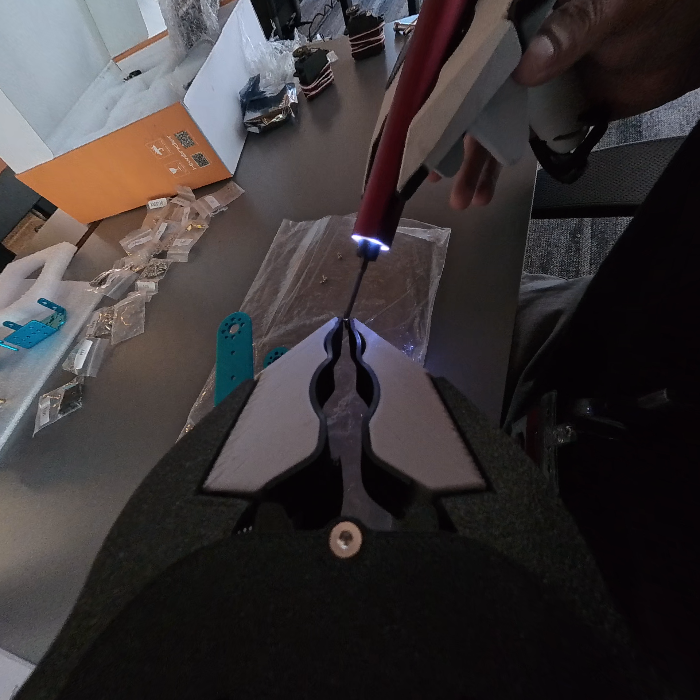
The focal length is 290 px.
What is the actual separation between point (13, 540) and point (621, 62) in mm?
524

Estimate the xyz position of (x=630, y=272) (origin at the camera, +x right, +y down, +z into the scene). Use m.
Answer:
(0.164, -0.045, 0.172)

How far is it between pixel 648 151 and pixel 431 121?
34.6cm

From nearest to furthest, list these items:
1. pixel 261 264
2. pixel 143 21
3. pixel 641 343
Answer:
pixel 641 343
pixel 261 264
pixel 143 21

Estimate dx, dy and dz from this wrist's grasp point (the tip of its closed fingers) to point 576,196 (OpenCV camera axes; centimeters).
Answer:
(23.8, -14.7, 15.6)

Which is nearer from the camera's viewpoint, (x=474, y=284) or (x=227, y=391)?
(x=227, y=391)

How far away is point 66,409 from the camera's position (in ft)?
0.933

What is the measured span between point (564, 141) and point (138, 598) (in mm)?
283

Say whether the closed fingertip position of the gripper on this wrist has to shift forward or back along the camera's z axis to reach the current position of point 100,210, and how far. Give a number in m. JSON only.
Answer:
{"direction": "forward", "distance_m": 0.284}

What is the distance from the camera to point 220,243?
331 mm

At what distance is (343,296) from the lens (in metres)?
0.244

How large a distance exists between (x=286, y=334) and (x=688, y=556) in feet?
0.819

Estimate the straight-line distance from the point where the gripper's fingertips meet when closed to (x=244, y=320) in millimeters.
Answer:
77

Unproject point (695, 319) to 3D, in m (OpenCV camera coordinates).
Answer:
(0.152, -0.014, 0.129)

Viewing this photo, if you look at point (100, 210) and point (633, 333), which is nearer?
point (633, 333)

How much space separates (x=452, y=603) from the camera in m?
0.044

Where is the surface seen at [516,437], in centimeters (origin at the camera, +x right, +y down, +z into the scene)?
(13.4, 7.1, 23.7)

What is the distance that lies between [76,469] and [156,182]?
355 millimetres

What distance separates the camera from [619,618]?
4.6cm

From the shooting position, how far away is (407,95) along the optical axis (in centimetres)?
12.6

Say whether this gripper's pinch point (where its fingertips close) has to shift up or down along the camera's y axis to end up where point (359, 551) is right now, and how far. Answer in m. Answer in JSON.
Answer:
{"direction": "down", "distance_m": 0.049}

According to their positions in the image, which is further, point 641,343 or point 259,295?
point 259,295

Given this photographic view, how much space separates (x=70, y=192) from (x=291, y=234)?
366 millimetres

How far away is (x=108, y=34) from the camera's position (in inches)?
19.75

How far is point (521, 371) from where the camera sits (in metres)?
0.336

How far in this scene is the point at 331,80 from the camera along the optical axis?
1.331ft

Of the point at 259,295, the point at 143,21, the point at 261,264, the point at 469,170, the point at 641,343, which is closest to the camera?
the point at 641,343
